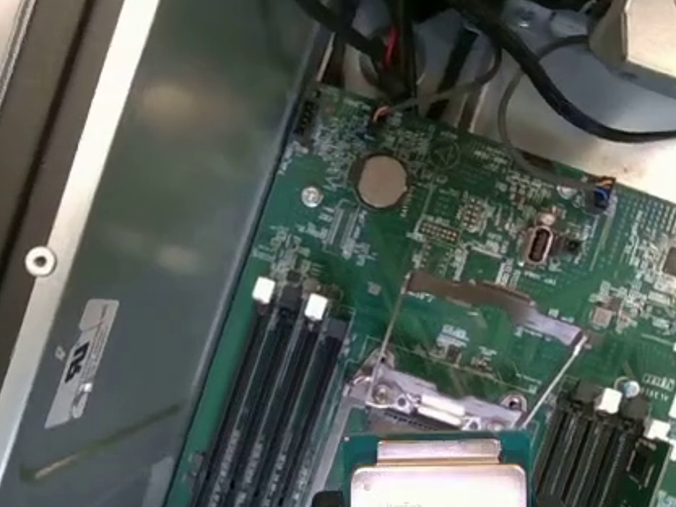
1. If you measured straight from the spot at (215, 400) to the spot at (619, 345) with a ruler, what would you get?
approximately 16.4 centimetres
2. What's the range from the camera to the spot at (174, 462)?
approximately 25.7 centimetres
3. Is it the spot at (465, 10) or the spot at (619, 345) that's farther from the camera?
the spot at (619, 345)
